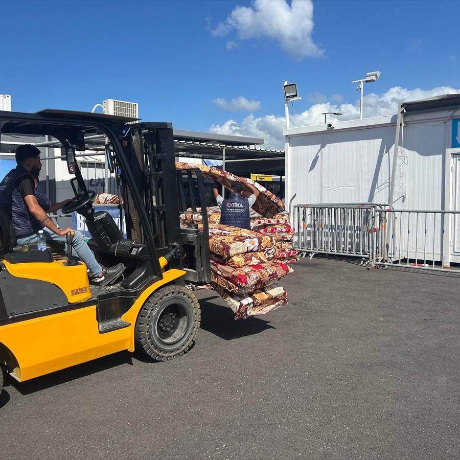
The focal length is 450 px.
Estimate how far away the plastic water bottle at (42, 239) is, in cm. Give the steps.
Opposite edges: (40, 229), (42, 250)
Physical size ≈ 22.8 cm
Size in the image = sqrt((42 - 40)^2 + (250 - 229)^2) = 21 px
Depth = focal length * physical size / size in the image = 450 * 22.8 / 21 = 488.6 cm
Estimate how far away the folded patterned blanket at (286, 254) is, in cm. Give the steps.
Opposite edges: (272, 255), (297, 254)
Physical size ≈ 38.6 cm
Size in the image = sqrt((297 - 272)^2 + (255 - 254)^2) = 25 px
Depth = focal length * physical size / size in the image = 450 * 38.6 / 25 = 694.8 cm
